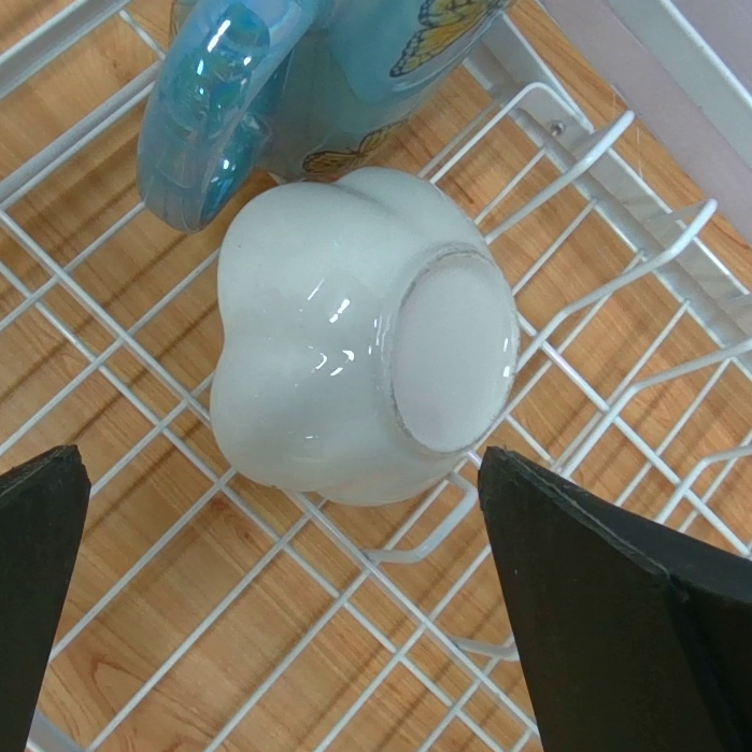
Sliding the blue mug at [309, 89] over to the glossy white bowl at [362, 385] would move it in the image in this vertical direction: down.
Looking at the gripper, you'd find the glossy white bowl at [362, 385] off to the right in this shot.
